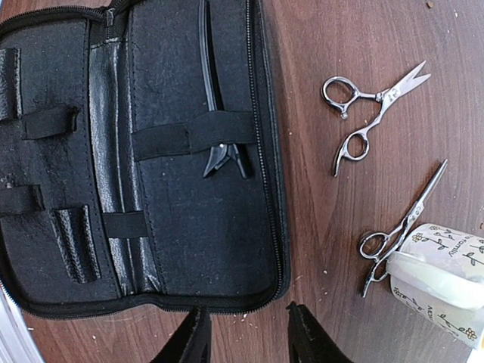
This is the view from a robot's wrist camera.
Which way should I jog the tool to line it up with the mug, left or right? right
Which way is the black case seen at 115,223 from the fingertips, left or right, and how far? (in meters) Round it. left: 0.09
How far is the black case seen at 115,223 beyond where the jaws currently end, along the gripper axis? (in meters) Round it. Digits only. 0.07
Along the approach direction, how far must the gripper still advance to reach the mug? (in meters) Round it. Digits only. 0.05
